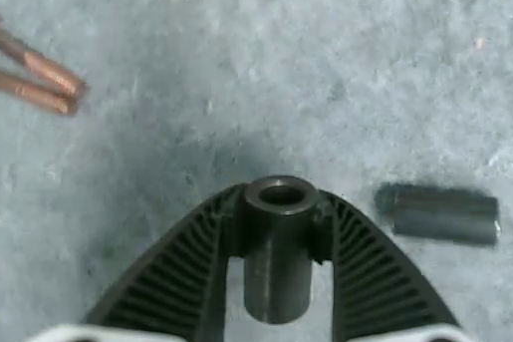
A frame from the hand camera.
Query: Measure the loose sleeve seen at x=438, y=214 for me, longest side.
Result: 3.3 cm
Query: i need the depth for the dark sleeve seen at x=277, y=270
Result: 11.1 cm
